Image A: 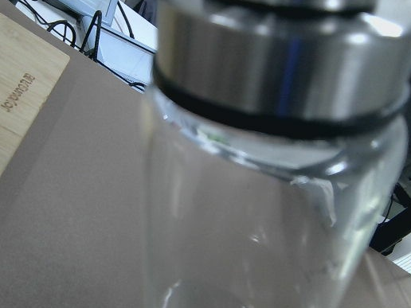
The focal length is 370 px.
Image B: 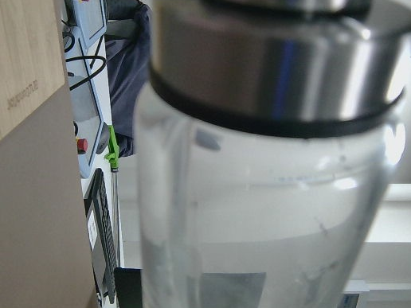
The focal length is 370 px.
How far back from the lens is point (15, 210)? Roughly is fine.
about 402 millimetres
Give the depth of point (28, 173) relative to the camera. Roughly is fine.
about 425 millimetres
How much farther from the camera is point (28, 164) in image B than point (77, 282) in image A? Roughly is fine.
157 millimetres
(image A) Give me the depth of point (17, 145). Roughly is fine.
about 291 millimetres
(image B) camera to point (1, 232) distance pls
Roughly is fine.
about 376 millimetres
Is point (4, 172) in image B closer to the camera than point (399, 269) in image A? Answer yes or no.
yes
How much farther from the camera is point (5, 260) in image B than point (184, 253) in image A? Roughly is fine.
99 millimetres
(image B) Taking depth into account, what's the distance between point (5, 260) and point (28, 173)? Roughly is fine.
about 98 millimetres
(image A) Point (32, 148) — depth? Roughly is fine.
about 322 millimetres
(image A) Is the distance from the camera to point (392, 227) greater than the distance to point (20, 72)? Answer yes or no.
yes
